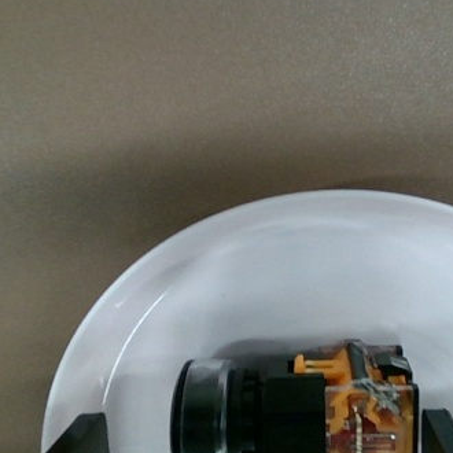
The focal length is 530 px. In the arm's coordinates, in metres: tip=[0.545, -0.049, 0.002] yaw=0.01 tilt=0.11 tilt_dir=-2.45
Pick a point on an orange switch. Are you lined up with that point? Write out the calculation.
Orange switch: pixel (297, 438)
Where the gripper would land: (264, 420)
Offset right in the image ~ 0.011 m
Offset up in the image ~ 0.006 m, ignoring height (the point only appears below the landing spot because of the viewpoint)
Image right, in the arm's axes = (cos(yaw), sin(yaw)) = (cos(0.01), sin(0.01)) = (1.000, 0.010)
Image up, in the arm's axes = (-sin(yaw), cos(yaw)) = (-0.010, 1.000)
Move = offset right * image right + offset up * image up = 0.011 * (1.000, 0.010) + 0.006 * (-0.010, 1.000) = (0.011, 0.006) m
Goal = tip + move = (0.545, -0.049) + (0.011, 0.006) = (0.556, -0.043) m
Distance to move = sqrt(0.011**2 + 0.006**2) = 0.013 m
Lined up (within 0.02 m)? 0.013 < 0.02, so yes
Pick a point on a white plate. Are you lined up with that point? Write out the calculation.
White plate: pixel (407, 266)
Where the gripper would land: (264, 420)
Offset right in the image ~ 0.042 m
Offset up in the image ~ 0.048 m
Image right, in the arm's axes = (cos(yaw), sin(yaw)) = (cos(0.01), sin(0.01)) = (1.000, 0.010)
Image up, in the arm's axes = (-sin(yaw), cos(yaw)) = (-0.010, 1.000)
Move = offset right * image right + offset up * image up = 0.042 * (1.000, 0.010) + 0.048 * (-0.010, 1.000) = (0.042, 0.048) m
Goal = tip + move = (0.545, -0.049) + (0.042, 0.048) = (0.587, -0.001) m
Distance to move = sqrt(0.042**2 + 0.048**2) = 0.064 m
Lined up (within 0.02 m)? 0.064 >= 0.02, so no
